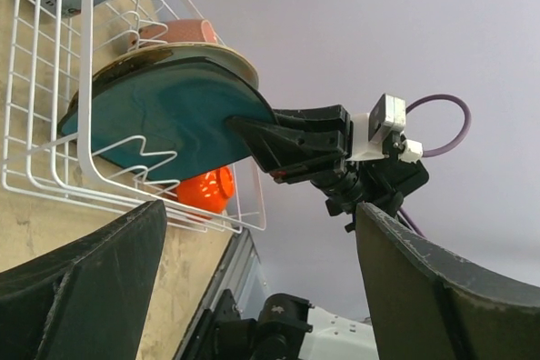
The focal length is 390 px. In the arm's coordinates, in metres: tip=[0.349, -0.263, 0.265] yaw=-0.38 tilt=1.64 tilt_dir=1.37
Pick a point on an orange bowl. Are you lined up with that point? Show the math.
Orange bowl: pixel (205, 191)
Where the gripper would land if lowered vertically: left of the image
Offset right in the image ≈ 0.232 m
Offset up in the image ≈ 0.305 m
Image right, in the arm's axes = (cos(yaw), sin(yaw)) = (cos(-0.38), sin(-0.38)) = (0.929, -0.371)
Image up, in the arm's axes = (-sin(yaw), cos(yaw)) = (0.371, 0.929)
Move = offset right · image right + offset up · image up = 0.232 · (0.929, -0.371) + 0.305 · (0.371, 0.929) = (0.329, 0.197) m
Target = tip + move = (0.349, -0.263) + (0.329, 0.197) = (0.678, -0.066) m
Distance to move = √(0.329² + 0.197²) = 0.383 m
Lined up (within 0.02 m)? 0.383 ≥ 0.02, so no
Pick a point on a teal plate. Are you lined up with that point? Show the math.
Teal plate: pixel (165, 100)
Where the gripper would land if lowered vertically: left of the image
Offset right in the image ≈ 0.043 m
Offset up in the image ≈ 0.221 m
Image right, in the arm's axes = (cos(yaw), sin(yaw)) = (cos(-0.38), sin(-0.38)) = (0.929, -0.371)
Image up, in the arm's axes = (-sin(yaw), cos(yaw)) = (0.371, 0.929)
Move = offset right · image right + offset up · image up = 0.043 · (0.929, -0.371) + 0.221 · (0.371, 0.929) = (0.122, 0.189) m
Target = tip + move = (0.349, -0.263) + (0.122, 0.189) = (0.471, -0.074) m
Distance to move = √(0.122² + 0.189²) = 0.225 m
Lined up (within 0.02 m)? 0.225 ≥ 0.02, so no
